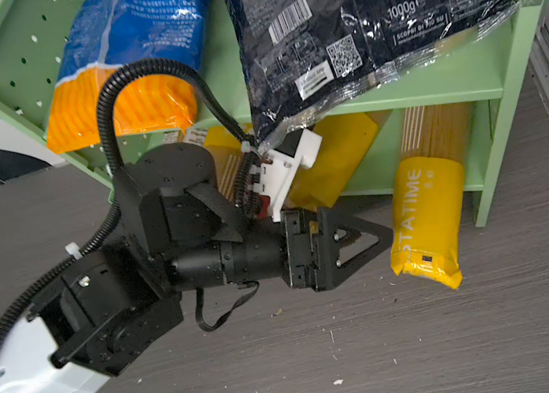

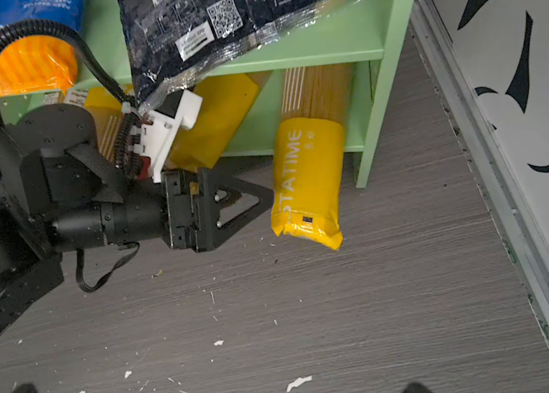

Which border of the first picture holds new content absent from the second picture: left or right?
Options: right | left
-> left
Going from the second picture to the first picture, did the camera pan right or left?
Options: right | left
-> left
